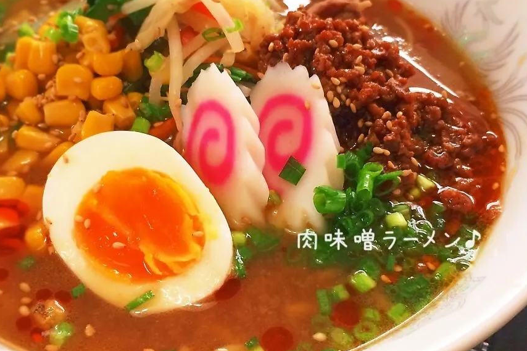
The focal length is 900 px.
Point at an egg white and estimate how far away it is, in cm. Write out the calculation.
Location: (122, 159)
Edges: (63, 155), (211, 292)
Size in the image = sqrt((211 - 63)**2 + (292 - 155)**2) = 202 px
Physical size ~ 5.2 cm
Depth = focal length * physical size / size in the image = 900 * 5.2 / 202 = 23.2 cm
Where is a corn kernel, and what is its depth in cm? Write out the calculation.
Location: (35, 139)
Edges: (15, 135), (57, 144)
Size in the image = sqrt((57 - 15)**2 + (144 - 135)**2) = 43 px
Physical size ~ 1.2 cm
Depth = focal length * physical size / size in the image = 900 * 1.2 / 43 = 25.1 cm
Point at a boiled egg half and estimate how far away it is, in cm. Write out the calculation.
Location: (137, 224)
Edges: (63, 155), (215, 290)
Size in the image = sqrt((215 - 63)**2 + (290 - 155)**2) = 203 px
Physical size ~ 5.1 cm
Depth = focal length * physical size / size in the image = 900 * 5.1 / 203 = 22.6 cm
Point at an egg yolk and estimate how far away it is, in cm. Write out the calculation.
Location: (139, 225)
Edges: (78, 208), (203, 243)
Size in the image = sqrt((203 - 78)**2 + (243 - 208)**2) = 130 px
Physical size ~ 3.3 cm
Depth = focal length * physical size / size in the image = 900 * 3.3 / 130 = 22.8 cm
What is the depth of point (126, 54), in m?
0.263
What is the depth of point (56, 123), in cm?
26.0
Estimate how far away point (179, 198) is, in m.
0.227
